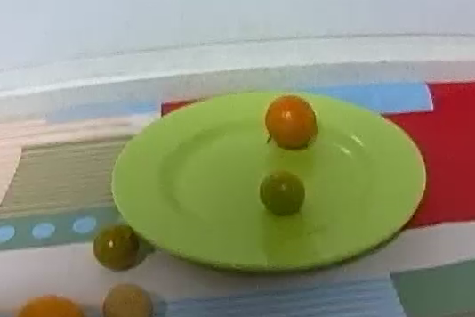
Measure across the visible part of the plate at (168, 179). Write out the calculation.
True size: about 21.6 cm
Edge pixels: (112, 175), (425, 188)
Size in pixels = sqrt((425 - 112)^2 + (188 - 175)^2) = 313 px
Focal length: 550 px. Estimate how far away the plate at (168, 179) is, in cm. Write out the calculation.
Distance = focal length * true size / size in pixels = 550 * 21.6 / 313 = 38.0 cm
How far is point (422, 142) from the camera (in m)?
0.434
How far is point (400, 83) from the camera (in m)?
0.484
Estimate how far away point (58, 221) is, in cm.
36.8
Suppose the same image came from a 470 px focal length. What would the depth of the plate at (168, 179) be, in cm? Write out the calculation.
Distance = focal length * true size / size in pixels = 470 * 21.6 / 313 = 32.4 cm
